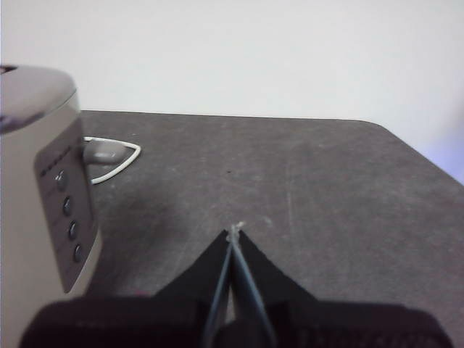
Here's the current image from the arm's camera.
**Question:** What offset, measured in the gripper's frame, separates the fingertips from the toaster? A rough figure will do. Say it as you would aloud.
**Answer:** One hundred seventeen millimetres to the left, forty-two millimetres down and sixty-two millimetres forward

